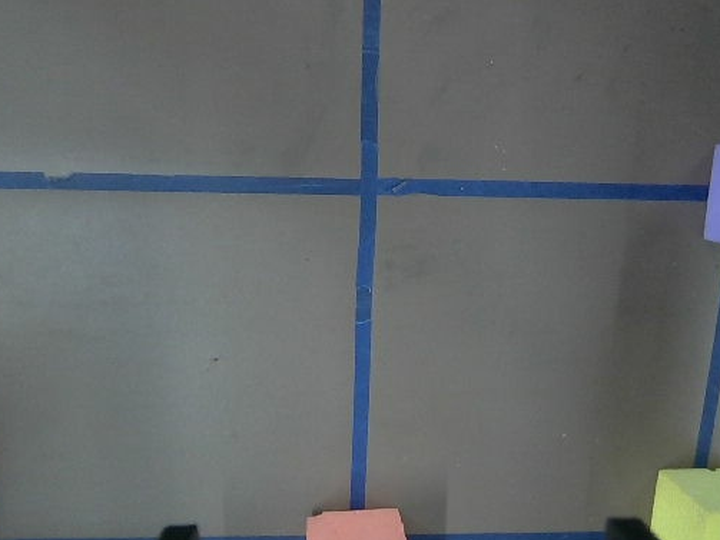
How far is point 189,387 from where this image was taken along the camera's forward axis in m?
0.413

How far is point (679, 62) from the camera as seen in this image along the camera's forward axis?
0.403m

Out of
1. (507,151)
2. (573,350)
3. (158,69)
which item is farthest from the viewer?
(573,350)

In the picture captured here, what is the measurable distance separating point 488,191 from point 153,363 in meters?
0.231

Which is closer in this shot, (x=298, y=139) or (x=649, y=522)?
(x=298, y=139)

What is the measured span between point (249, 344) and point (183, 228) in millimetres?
81

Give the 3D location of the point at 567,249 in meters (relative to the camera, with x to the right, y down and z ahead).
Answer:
(0.129, -0.012, 0.418)

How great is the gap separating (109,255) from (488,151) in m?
0.235

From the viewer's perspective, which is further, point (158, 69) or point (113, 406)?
point (113, 406)

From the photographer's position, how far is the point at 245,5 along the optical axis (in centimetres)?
37.7

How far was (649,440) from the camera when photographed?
0.446 meters

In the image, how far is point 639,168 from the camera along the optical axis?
1.352 ft

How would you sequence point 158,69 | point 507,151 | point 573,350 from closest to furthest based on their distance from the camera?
point 158,69 < point 507,151 < point 573,350

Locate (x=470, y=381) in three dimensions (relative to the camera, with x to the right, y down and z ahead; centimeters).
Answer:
(7.1, 7.2, 42.8)

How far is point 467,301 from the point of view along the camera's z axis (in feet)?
1.372

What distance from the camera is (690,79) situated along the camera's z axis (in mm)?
405

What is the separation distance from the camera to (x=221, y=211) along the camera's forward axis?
396mm

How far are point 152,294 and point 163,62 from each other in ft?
0.442

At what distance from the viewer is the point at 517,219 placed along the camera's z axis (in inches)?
16.21

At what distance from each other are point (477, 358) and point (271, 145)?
18.5 cm

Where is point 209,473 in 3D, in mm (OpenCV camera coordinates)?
(-97, 132, 424)

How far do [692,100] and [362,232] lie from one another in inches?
8.40
